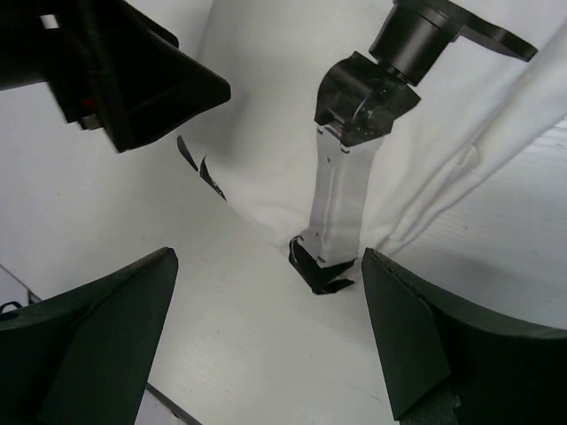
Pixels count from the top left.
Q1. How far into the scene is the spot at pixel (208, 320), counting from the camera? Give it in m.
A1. Roughly 0.372 metres from the viewpoint.

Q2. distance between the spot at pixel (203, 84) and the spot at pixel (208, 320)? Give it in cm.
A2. Somewhere around 25.0 centimetres.

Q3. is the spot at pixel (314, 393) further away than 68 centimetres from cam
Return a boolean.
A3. False

